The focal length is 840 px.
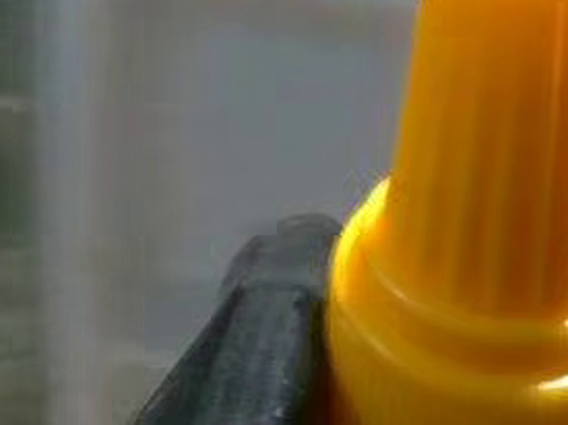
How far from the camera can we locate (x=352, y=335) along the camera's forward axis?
0.215 ft

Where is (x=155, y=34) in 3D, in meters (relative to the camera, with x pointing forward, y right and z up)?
(0.363, -0.053, 0.076)

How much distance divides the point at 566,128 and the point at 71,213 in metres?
0.355

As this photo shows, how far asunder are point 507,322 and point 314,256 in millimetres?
22

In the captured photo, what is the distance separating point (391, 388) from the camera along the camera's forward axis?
0.063 m

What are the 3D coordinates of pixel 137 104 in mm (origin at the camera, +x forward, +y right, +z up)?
(386, -64, 49)

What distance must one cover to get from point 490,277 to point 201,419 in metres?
0.023

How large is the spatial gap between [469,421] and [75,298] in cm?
37.0

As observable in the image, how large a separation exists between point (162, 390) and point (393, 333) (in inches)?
0.73

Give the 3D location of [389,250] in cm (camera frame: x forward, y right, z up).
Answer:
(6.3, 0.8, -0.3)

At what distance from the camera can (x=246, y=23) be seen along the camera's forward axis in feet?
1.166

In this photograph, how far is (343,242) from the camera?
0.070m

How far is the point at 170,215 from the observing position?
431 mm

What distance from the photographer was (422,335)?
61 millimetres

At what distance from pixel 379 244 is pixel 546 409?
18mm

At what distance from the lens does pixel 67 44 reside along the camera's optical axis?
354 millimetres

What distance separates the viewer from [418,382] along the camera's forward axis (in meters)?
0.061

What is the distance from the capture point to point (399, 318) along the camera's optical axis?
0.062 meters
